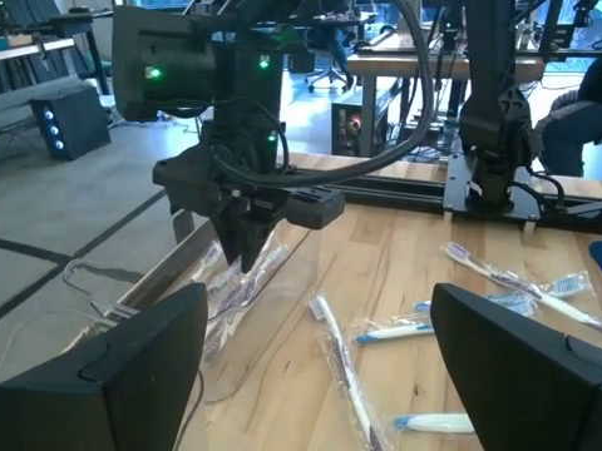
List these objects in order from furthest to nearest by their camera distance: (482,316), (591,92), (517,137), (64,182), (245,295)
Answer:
(64,182)
(591,92)
(517,137)
(245,295)
(482,316)

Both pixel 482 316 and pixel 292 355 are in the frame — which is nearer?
pixel 482 316

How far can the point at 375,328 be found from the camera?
42.3 centimetres

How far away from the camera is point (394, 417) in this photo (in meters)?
0.334

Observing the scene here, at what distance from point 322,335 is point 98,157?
362.0 cm

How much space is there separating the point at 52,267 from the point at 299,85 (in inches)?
142.58

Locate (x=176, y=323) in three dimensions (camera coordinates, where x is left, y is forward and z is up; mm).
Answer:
(25, 79, -20)

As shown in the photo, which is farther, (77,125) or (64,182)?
(77,125)

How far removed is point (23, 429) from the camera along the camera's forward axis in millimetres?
40

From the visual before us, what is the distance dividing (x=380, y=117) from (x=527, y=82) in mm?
928

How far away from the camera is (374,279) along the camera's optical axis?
0.493m

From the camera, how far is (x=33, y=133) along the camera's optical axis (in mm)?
4113

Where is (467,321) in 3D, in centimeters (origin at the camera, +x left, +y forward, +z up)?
(-3.6, 9.0, -2.1)

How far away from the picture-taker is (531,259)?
511 millimetres

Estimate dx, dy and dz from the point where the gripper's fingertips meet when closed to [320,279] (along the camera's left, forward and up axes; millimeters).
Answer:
(-16, 387, -47)

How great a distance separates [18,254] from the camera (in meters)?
2.207

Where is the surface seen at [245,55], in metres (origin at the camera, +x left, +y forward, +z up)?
(0.043, 0.307, 0.129)

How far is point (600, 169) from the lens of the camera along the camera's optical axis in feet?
6.332

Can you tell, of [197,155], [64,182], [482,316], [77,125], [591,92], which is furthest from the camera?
[77,125]

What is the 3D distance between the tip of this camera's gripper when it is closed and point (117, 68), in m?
0.249

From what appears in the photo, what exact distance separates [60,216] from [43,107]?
128.8 cm

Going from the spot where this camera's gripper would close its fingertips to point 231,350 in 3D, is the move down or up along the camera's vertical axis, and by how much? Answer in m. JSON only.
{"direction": "down", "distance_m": 0.105}

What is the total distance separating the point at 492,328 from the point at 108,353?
71 millimetres

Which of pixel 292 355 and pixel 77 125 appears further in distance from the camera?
pixel 77 125

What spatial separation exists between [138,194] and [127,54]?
2.731 m

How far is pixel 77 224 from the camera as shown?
2.461 metres

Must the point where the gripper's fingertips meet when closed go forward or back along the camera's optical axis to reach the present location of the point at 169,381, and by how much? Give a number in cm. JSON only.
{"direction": "back", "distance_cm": 3.2}
